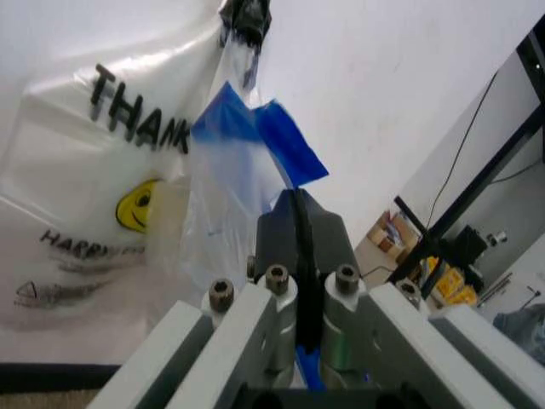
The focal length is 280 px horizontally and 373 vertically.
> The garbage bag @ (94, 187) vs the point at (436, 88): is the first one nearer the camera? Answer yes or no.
Yes
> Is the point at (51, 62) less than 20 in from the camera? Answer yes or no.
Yes
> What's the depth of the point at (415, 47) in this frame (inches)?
18 in
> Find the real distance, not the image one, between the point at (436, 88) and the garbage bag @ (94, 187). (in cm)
58 cm
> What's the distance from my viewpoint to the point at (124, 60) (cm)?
27 cm
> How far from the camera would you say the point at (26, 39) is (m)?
0.25 m
